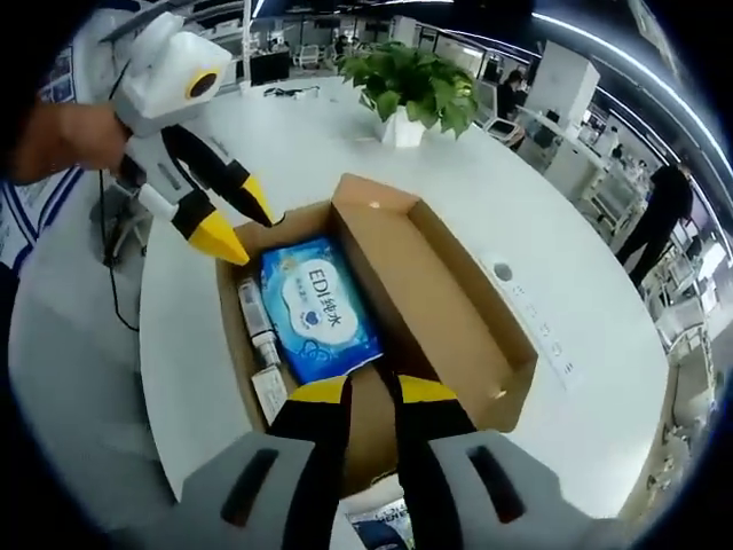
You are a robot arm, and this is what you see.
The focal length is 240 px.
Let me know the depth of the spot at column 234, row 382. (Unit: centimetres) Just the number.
23.5
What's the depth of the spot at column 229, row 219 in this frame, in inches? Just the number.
15.1
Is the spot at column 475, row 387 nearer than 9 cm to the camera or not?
No.
